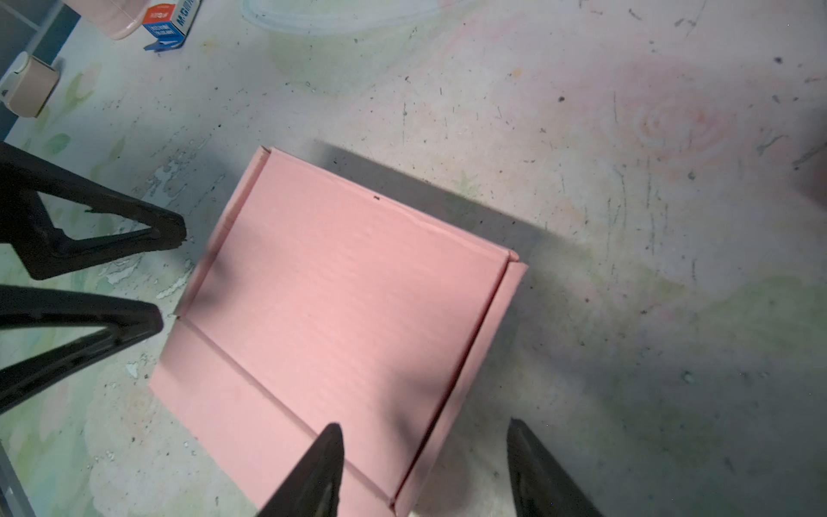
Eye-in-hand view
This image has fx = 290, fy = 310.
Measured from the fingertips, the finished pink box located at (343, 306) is 0.06 m away.
